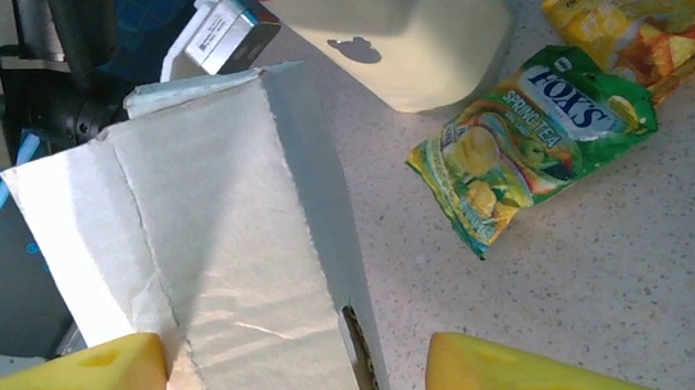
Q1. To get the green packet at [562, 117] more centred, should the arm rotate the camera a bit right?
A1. Yes.

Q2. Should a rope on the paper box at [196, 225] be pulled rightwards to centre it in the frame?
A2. Yes.

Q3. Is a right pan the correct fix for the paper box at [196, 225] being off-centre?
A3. No.

